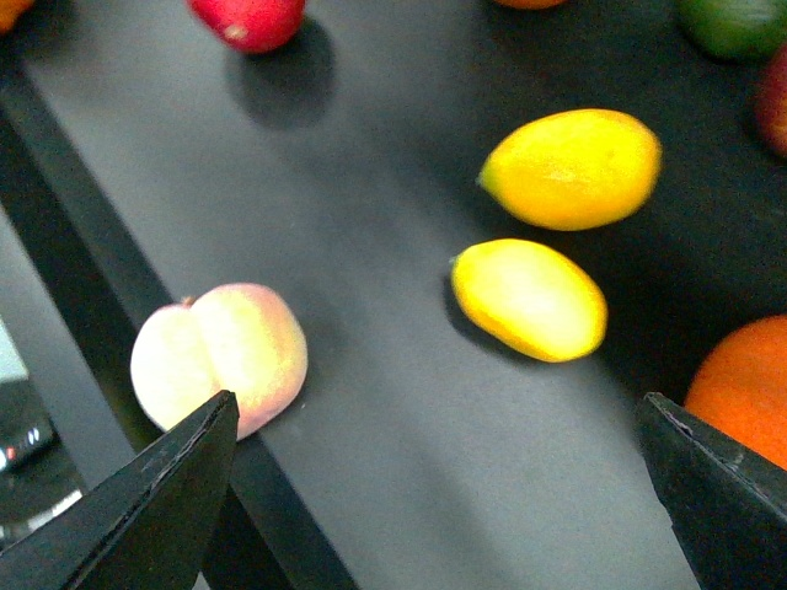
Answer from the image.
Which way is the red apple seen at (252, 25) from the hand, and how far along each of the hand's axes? Should be 9.9 cm left, 6.7 cm up and 28.0 cm forward.
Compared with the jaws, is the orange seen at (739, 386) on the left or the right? Easy: right.
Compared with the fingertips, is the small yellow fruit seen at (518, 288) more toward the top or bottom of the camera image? The small yellow fruit seen at (518, 288) is nearer the top of the camera image than the fingertips.
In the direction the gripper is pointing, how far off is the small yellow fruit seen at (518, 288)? 14.3 cm in the pointing direction.
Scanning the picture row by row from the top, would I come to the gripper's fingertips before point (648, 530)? Yes.
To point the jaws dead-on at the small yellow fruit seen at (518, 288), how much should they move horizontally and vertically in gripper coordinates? To center the small yellow fruit seen at (518, 288) on the tool axis, the gripper moves 5.5 cm right and 4.9 cm down.
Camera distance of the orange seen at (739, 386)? 20.3 cm.
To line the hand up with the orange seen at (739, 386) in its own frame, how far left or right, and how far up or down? Aligning the claw with the orange seen at (739, 386) in the end effector's frame takes 13.7 cm right and 6.3 cm down.
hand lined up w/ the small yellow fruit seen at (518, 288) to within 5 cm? No.
